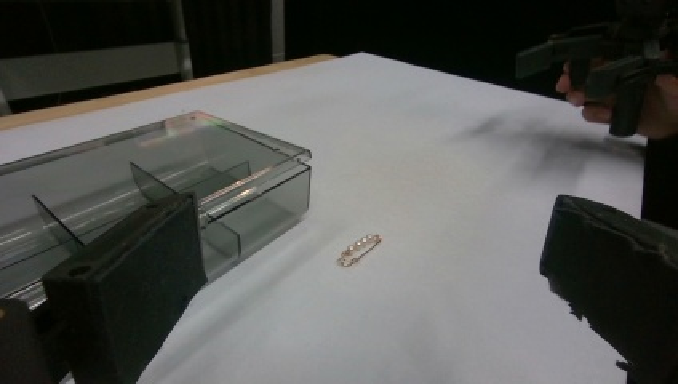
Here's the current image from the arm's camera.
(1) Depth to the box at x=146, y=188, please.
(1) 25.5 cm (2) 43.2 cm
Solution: (1)
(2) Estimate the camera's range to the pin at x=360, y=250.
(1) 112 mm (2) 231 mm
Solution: (2)
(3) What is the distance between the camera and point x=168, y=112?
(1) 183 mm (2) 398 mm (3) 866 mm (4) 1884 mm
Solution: (2)
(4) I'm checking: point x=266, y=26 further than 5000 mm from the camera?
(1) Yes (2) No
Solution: (2)
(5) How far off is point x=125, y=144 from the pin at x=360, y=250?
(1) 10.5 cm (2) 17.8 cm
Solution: (2)
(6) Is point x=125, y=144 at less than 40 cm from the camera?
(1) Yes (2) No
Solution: (1)
